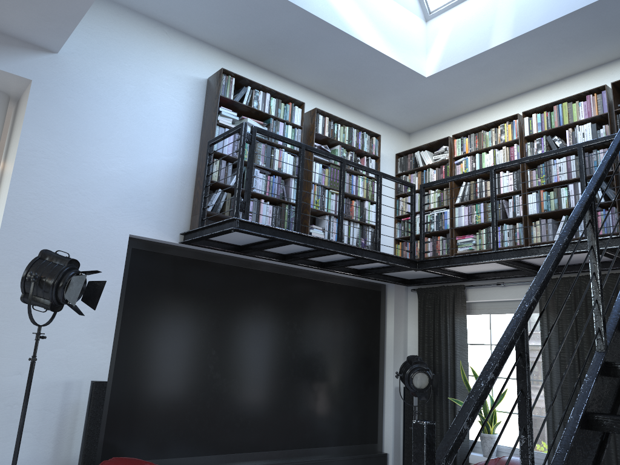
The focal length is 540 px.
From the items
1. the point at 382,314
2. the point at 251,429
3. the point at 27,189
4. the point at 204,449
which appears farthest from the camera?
the point at 382,314

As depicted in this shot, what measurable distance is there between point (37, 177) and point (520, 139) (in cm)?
466

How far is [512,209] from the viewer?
18.4ft

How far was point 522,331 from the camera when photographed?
1.62 metres

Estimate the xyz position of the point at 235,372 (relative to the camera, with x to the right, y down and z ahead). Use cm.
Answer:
(-72, 156, 521)

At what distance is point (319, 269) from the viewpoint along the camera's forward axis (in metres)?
5.93

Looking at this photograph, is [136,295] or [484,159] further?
[484,159]

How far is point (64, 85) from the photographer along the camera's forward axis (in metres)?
4.51

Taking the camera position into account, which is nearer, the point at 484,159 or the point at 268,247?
the point at 268,247

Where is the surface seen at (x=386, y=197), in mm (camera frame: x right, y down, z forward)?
(979, -170, 6854)

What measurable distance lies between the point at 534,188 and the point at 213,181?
10.6 ft

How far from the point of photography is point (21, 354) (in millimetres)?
3979

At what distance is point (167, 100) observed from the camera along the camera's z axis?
510cm

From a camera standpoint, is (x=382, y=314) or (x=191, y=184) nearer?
(x=191, y=184)

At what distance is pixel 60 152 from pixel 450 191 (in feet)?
13.6

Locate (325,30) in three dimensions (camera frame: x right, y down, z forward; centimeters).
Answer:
(15, -174, 516)

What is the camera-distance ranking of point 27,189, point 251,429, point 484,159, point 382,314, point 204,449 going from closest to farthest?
point 27,189 → point 204,449 → point 251,429 → point 484,159 → point 382,314

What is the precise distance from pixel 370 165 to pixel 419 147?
854mm

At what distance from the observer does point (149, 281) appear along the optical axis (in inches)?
189

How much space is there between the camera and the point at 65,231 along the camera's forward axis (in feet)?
14.2

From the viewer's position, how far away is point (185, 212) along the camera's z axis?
5.02 meters

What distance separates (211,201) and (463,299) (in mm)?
3062

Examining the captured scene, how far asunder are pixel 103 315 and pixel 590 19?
492 centimetres
